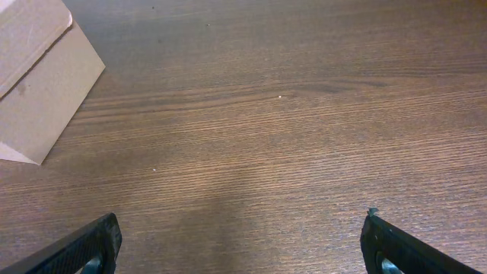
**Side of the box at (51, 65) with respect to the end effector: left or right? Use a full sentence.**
To bring the tool in line with the box at (51, 65), nudge it left.

